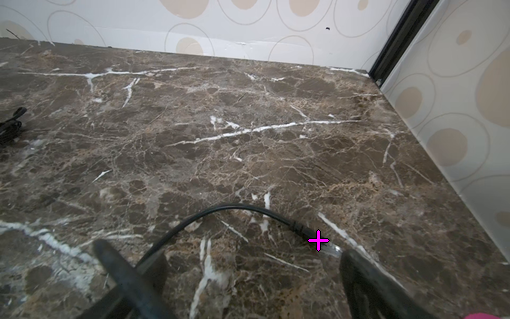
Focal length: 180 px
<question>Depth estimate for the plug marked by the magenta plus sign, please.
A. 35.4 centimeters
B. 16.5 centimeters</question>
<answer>B</answer>
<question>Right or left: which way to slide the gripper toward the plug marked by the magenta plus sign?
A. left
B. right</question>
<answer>B</answer>
